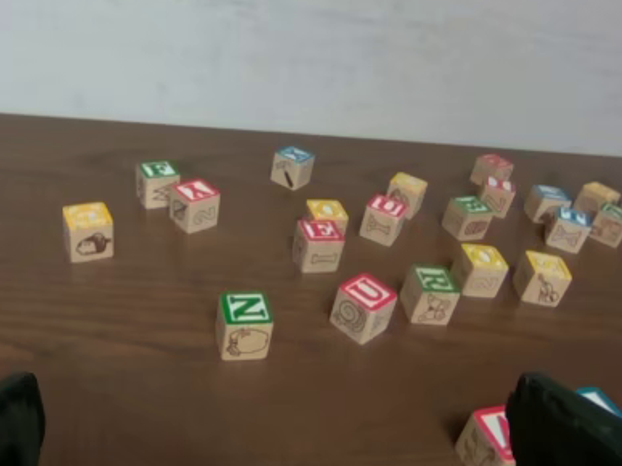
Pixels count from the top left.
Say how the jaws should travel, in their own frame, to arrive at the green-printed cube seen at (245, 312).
Left by 1.6 cm / down by 11.5 cm / forward by 18.4 cm.
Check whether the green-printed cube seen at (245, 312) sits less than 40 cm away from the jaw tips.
Yes.
